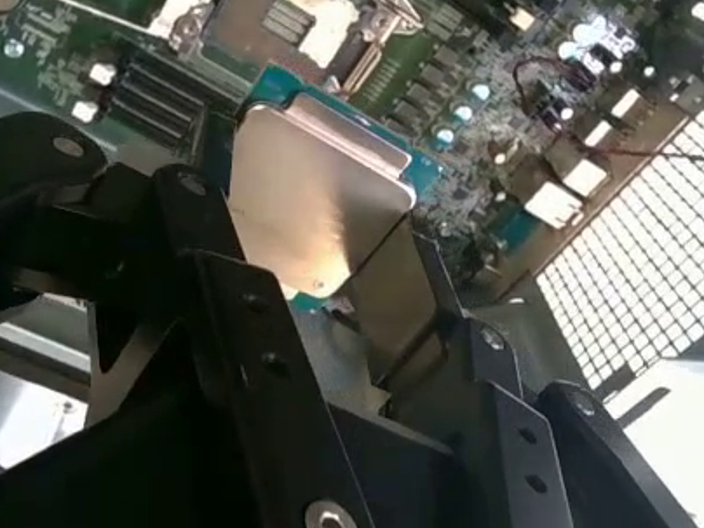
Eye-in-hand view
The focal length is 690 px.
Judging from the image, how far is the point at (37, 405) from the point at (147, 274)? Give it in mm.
330 mm or so.
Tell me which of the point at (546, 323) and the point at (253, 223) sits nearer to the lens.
The point at (253, 223) is in front.
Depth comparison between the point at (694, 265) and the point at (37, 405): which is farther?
The point at (37, 405) is more distant.
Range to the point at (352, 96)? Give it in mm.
Approximately 320 mm.
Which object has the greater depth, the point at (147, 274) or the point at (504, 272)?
The point at (504, 272) is farther.
